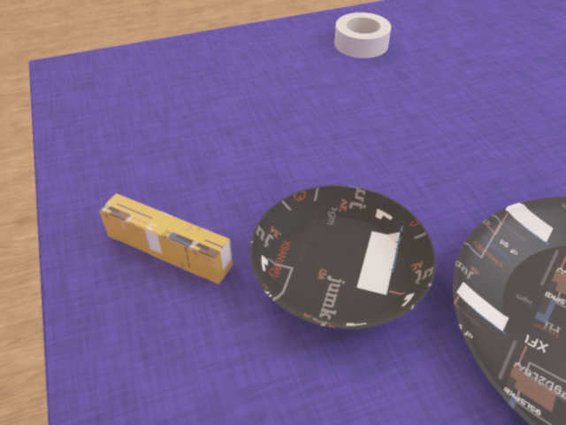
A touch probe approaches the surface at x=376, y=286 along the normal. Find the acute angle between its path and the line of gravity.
0 degrees
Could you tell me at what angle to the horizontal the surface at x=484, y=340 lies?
25 degrees
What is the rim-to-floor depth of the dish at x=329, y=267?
0.015 m
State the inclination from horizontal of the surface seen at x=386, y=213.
49 degrees
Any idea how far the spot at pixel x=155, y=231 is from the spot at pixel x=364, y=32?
0.319 m
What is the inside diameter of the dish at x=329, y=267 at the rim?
0.104 m
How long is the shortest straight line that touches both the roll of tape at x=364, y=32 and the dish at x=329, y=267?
0.196 m
